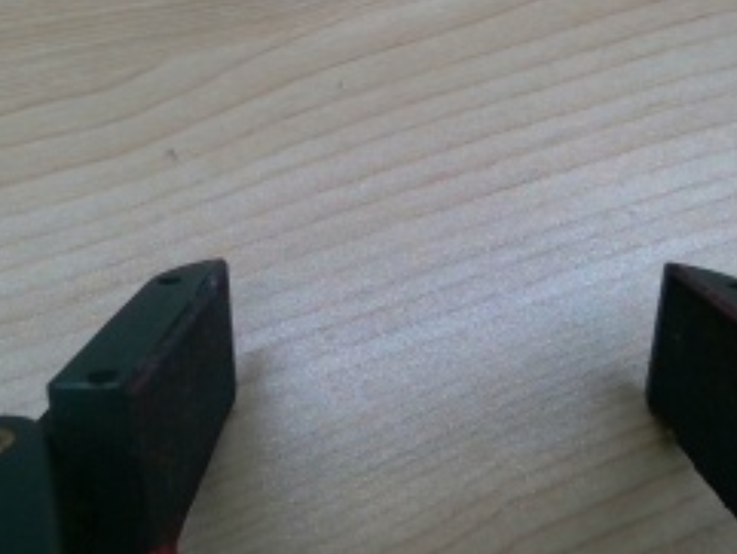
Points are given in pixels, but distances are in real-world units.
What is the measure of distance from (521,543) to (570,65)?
3.86 inches

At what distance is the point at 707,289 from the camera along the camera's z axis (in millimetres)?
78

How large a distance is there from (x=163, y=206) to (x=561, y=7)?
99 mm

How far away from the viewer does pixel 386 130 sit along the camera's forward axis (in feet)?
0.435

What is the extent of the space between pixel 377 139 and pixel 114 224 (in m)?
0.053

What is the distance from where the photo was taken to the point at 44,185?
0.127m

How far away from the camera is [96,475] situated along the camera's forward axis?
64 millimetres

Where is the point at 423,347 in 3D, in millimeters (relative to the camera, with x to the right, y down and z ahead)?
(9, 12, 110)

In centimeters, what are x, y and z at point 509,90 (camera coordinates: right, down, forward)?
(3.0, -3.9, 13.7)

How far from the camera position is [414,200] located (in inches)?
4.89

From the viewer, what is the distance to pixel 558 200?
12.4cm

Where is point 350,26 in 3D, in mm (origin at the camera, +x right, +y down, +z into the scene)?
(-4, -56, 147)

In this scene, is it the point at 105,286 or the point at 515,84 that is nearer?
the point at 105,286

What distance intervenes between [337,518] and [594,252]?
0.210ft

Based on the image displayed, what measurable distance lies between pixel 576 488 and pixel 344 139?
77 mm

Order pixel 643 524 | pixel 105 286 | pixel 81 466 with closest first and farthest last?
pixel 81 466 → pixel 643 524 → pixel 105 286

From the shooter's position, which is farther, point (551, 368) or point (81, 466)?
point (551, 368)

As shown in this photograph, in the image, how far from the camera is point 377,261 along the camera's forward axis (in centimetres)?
11.8

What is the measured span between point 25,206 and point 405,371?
3.06 inches

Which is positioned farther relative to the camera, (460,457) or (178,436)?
(460,457)

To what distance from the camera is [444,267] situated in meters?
0.117

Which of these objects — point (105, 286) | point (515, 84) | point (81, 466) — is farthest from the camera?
point (515, 84)

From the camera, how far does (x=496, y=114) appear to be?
0.134m
